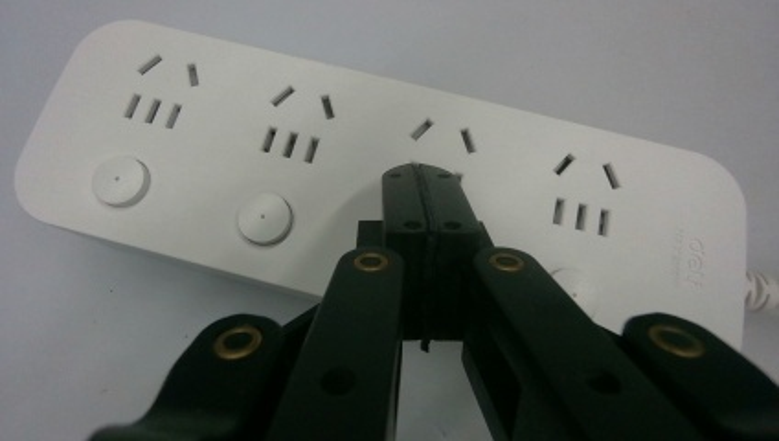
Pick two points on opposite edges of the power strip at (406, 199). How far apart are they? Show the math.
Physical span ≈ 20.3 cm
Edges: (42, 115), (744, 278)
Span in the image = √((744 - 42)² + (278 - 115)²) = 721 px
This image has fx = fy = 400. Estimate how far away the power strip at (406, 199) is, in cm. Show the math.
Distance = focal length × physical span / span in the image = 400 × 20.3 / 721 = 11.3 cm
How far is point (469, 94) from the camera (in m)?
0.155
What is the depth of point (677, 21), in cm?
16.6
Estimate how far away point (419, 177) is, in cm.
10.1
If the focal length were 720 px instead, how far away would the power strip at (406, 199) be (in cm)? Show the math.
Distance = focal length × physical span / span in the image = 720 × 20.3 / 721 = 20.3 cm
